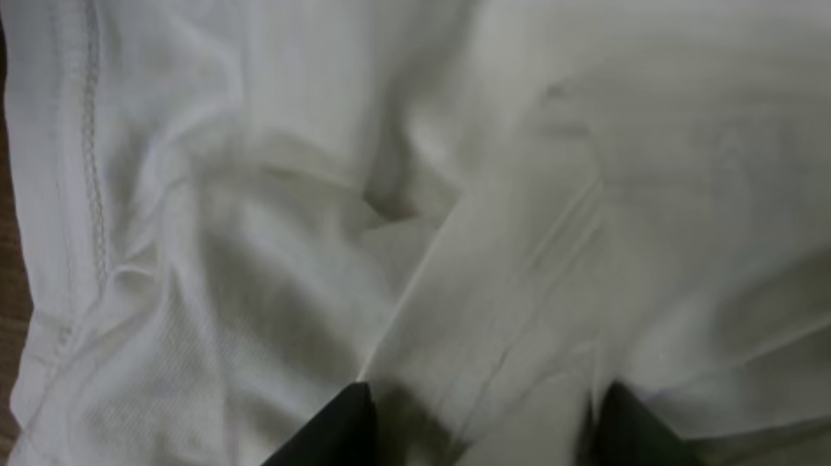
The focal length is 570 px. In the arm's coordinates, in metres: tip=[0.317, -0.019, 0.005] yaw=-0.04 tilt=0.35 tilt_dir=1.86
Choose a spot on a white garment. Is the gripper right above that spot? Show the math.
White garment: at (484, 153)
Going straight down, the gripper lands at: (487, 404)
Offset right in the image ≈ -0.003 m
Offset up in the image ≈ 0.043 m
Image right, in the arm's axes = (cos(yaw), sin(yaw)) = (cos(-0.04), sin(-0.04)) = (0.999, -0.040)
Image up, in the arm's axes = (-sin(yaw), cos(yaw)) = (0.040, 0.999)
Move = offset right × image right + offset up × image up = -0.003 × (0.999, -0.040) + 0.043 × (0.040, 0.999) = (-0.001, 0.043) m
New position = tip + move = (0.317, -0.019) + (-0.001, 0.043) = (0.316, 0.024) m
Distance to move = √((-0.001)² + 0.043²) = 0.043 m
Lined up (within 0.02 m)? 0.043 ≥ 0.02, so no
